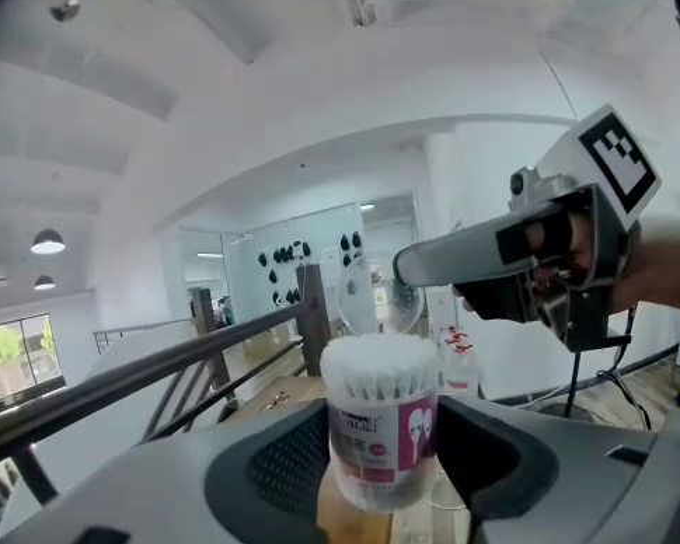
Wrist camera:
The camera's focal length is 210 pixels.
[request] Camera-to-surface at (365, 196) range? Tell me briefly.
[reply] Looks like 3.33 metres.
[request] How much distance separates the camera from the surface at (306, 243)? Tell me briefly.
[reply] 3.70 metres from the camera.
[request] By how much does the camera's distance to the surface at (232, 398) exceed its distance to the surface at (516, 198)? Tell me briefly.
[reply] I'd say 2.00 metres.
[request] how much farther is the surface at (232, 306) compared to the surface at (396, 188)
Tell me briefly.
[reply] That's about 0.62 metres.
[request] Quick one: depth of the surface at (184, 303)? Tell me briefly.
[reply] Depth: 2.86 metres.
